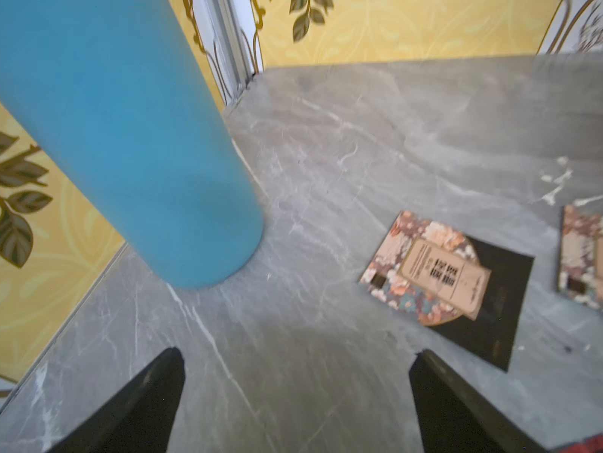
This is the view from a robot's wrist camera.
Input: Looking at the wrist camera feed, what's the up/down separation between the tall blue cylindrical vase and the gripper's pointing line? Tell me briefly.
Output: Go 2.8 inches up.
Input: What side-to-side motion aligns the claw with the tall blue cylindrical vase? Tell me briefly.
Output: About 3.1 inches left, I think.
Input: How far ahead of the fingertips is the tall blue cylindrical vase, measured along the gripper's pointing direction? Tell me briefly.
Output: Approx. 1.9 inches.
